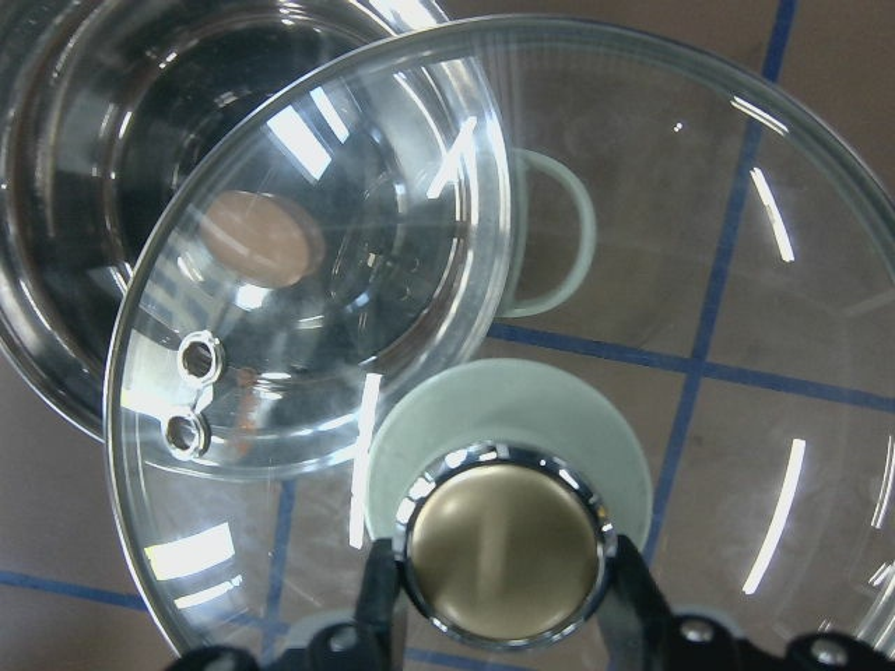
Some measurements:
Which way is the lid at 719,322, left or right of the gripper jaws?
Answer:
right
Given the gripper's current pointing direction, how far ahead of the fingertips is the lid at 719,322 in centimeters? Leave out the unit.
Answer:
24.8
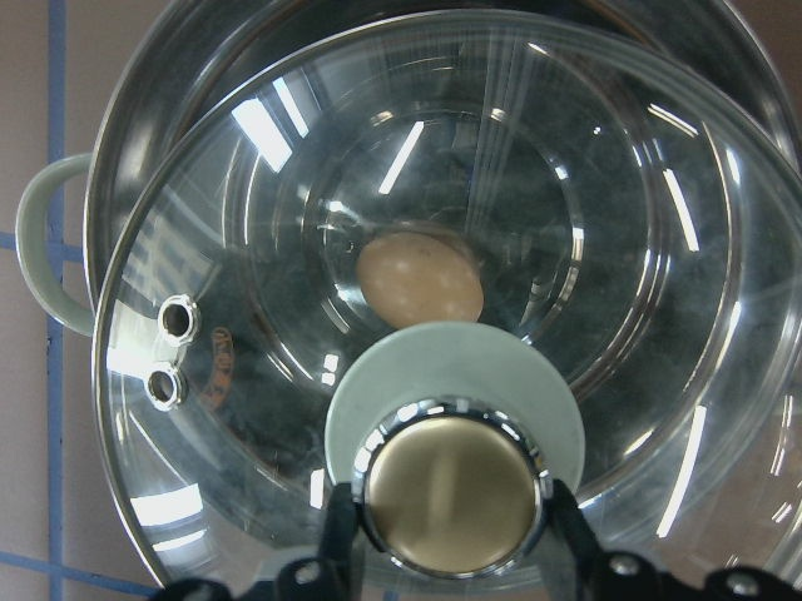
Which way is the lid at 553,172, left or right of the gripper jaws?
Answer:
right
Given the gripper's current pointing direction, how far ahead of the fingertips is the lid at 553,172 in centimeters? Leave out the unit.
Answer:
11.5
